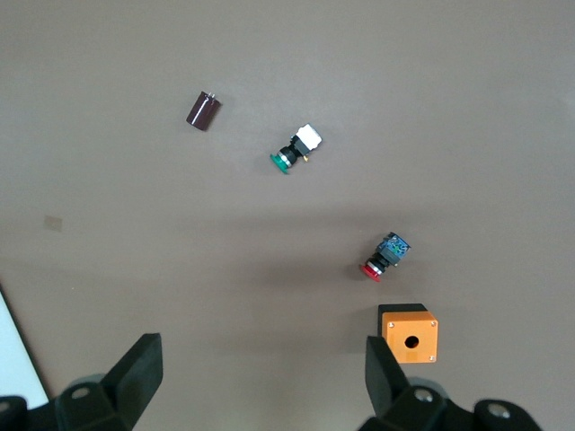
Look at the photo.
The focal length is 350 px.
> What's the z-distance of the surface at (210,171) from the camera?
0.554 m, roughly.
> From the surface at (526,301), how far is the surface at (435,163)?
They're about 0.283 m apart.
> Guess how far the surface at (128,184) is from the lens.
Around 0.561 m.
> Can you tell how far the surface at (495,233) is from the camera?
That's 0.559 m.
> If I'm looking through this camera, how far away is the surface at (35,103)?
It's roughly 0.542 m from the lens.
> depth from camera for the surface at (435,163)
0.543 m from the camera.
